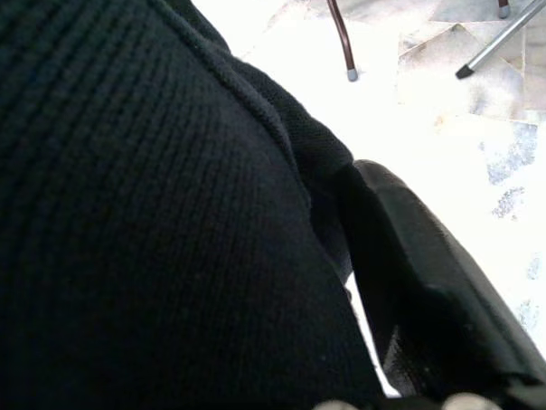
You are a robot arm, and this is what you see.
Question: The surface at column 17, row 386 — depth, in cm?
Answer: About 6cm.

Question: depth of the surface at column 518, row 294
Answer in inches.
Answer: About 28in.

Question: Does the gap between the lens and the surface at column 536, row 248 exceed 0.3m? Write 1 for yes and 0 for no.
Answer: 1

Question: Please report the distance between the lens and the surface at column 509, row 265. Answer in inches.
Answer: About 29in.

